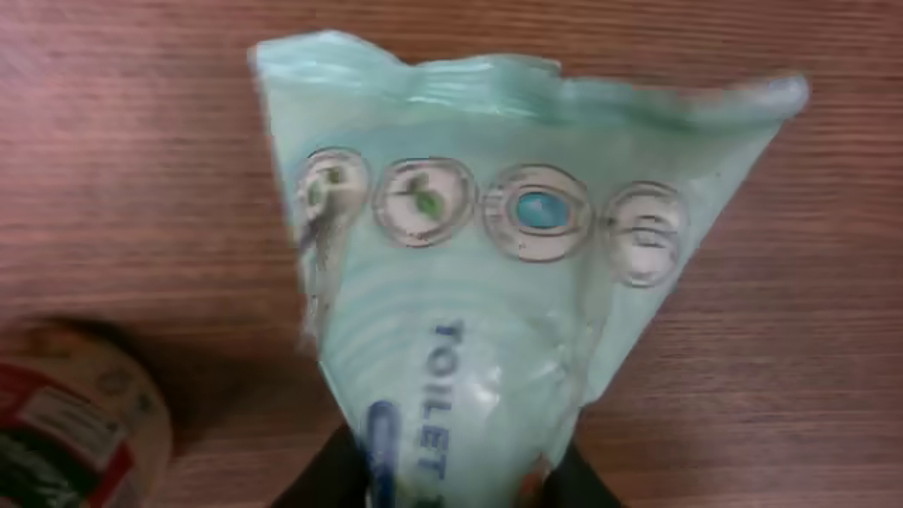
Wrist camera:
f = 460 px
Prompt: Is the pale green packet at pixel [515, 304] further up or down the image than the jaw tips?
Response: Up

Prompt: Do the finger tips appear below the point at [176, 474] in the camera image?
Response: No

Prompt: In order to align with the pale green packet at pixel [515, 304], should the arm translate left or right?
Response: Right

